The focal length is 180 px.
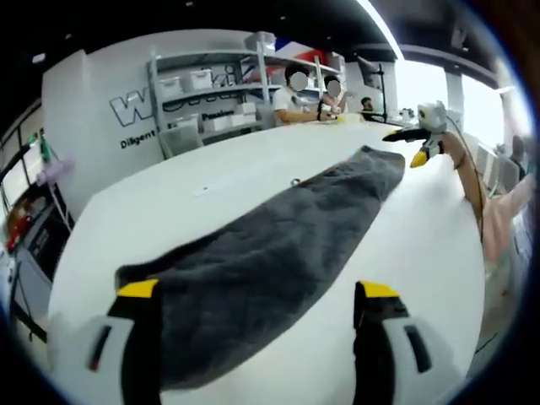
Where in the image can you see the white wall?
(93, 93)

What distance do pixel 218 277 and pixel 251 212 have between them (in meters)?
0.12

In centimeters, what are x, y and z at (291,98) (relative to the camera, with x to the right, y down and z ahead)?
(23.3, -92.1, 136.0)

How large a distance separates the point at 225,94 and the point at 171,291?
117.32 inches

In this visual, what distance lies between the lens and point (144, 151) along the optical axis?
192.5cm

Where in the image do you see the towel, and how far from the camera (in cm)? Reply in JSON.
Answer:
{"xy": [278, 245], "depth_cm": 20.5}

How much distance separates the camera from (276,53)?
2.83 metres

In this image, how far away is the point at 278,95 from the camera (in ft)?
4.41

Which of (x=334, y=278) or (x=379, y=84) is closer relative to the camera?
(x=334, y=278)

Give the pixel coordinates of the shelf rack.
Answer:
[211, 93]

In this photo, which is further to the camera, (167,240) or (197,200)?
(197,200)

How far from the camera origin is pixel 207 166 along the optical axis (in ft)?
1.86

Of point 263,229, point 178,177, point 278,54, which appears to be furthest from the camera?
point 278,54

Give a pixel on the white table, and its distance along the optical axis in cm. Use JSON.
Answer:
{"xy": [194, 186], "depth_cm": 43.6}

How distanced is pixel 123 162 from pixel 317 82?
381.0 cm

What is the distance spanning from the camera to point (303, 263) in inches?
7.06

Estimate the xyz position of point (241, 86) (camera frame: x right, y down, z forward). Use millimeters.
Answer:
(-308, -1519, 1947)

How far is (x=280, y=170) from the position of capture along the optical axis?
0.45 meters

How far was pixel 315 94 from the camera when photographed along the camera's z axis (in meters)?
3.36

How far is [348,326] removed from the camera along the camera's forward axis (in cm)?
12.0

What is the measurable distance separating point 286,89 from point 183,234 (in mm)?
1577
